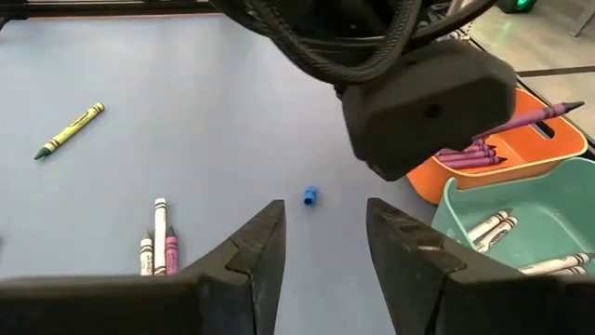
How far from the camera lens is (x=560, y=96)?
190.1 centimetres

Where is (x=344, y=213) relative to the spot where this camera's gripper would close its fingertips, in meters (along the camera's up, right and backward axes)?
(-0.025, 0.034, -0.168)

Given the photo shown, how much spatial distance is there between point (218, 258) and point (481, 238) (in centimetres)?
26.2

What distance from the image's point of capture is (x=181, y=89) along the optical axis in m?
0.392

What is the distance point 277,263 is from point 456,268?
47 mm

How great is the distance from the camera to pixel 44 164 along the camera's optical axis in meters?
0.299

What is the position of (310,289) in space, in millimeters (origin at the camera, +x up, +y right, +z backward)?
(-94, 11, -230)

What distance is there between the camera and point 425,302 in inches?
2.58

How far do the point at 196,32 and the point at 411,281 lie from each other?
0.536m

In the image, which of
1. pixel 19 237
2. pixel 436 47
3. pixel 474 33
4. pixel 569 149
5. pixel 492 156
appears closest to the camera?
pixel 436 47

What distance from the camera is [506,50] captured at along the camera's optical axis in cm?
227.5

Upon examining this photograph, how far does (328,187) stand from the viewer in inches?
11.66

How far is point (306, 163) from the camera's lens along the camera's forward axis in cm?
31.5

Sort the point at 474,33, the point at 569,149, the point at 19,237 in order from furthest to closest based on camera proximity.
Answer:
1. the point at 474,33
2. the point at 569,149
3. the point at 19,237

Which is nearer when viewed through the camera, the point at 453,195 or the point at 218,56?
the point at 453,195

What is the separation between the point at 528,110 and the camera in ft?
1.026

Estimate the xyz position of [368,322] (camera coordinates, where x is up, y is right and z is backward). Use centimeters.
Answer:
(-11.2, 5.2, -21.6)

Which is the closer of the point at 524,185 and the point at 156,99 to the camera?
the point at 524,185

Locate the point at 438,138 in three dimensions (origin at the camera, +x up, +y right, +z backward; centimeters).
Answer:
(1.1, 5.4, -11.3)

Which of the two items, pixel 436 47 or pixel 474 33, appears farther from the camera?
pixel 474 33

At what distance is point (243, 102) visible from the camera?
37.8cm

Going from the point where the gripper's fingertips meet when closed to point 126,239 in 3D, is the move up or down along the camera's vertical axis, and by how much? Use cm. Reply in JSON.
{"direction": "down", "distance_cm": 4.3}

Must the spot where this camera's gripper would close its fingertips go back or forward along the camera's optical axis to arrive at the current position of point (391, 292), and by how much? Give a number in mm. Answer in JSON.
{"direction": "back", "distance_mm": 25}

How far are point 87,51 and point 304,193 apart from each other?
1.332 ft

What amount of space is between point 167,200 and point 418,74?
242 millimetres

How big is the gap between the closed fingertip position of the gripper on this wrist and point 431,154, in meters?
0.050

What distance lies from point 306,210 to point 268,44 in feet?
1.047
